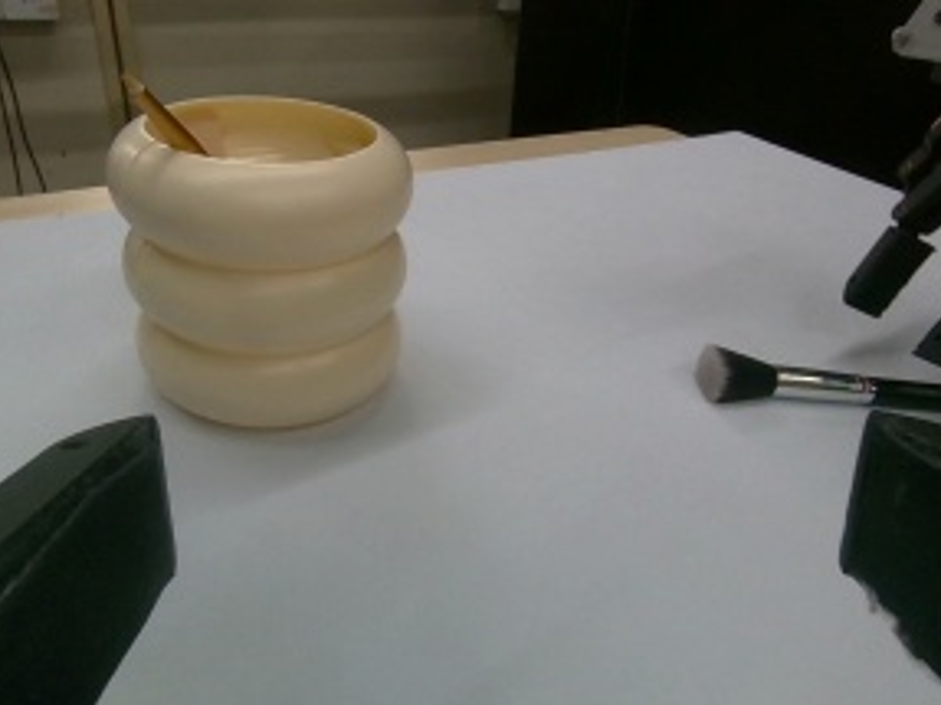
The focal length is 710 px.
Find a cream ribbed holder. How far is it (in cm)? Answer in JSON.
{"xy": [263, 260], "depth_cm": 22.0}
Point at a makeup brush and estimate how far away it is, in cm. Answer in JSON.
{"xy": [739, 378], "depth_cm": 30.2}
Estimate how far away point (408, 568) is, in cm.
21.9
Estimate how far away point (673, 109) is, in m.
1.407
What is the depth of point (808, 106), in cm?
114.3
